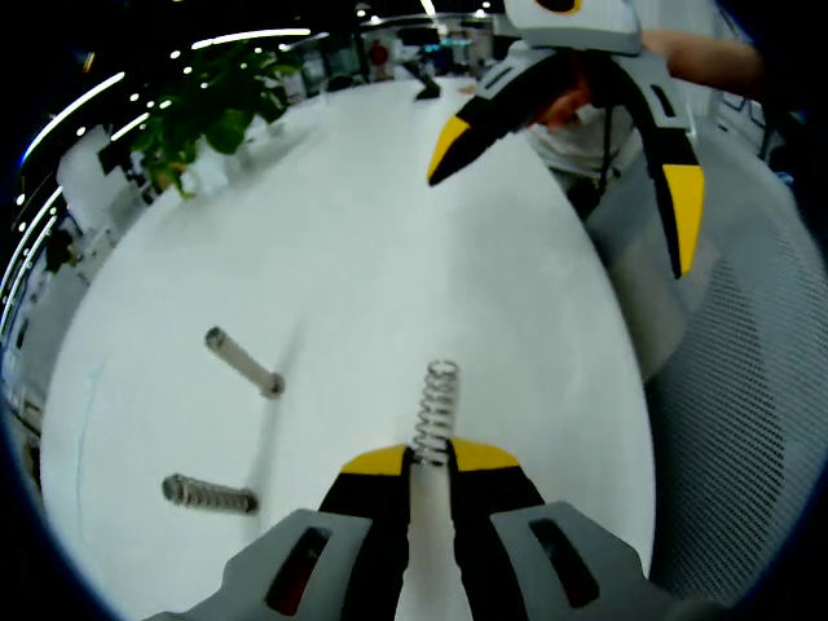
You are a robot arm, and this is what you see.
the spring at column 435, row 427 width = 1.6 cm
